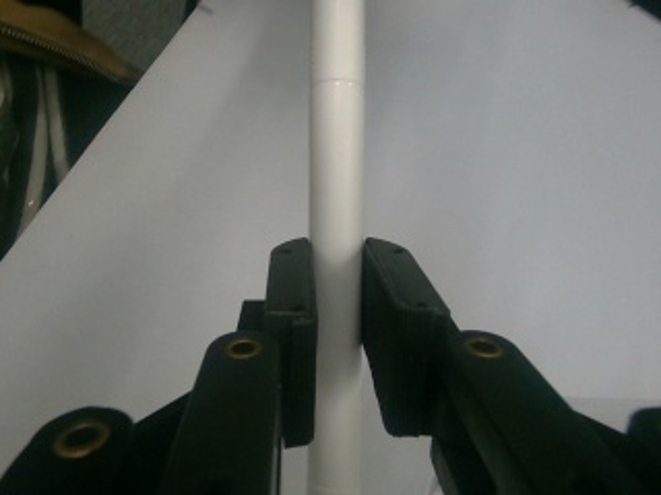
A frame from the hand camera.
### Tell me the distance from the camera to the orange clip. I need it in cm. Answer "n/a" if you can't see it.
n/a

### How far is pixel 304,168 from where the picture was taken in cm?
Around 22.2 centimeters

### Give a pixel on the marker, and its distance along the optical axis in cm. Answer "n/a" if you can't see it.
337,155, 9.3 centimeters

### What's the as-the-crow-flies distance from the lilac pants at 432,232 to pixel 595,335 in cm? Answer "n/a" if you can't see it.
n/a

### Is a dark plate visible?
No

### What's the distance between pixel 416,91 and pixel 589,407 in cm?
Around 19.2 centimeters

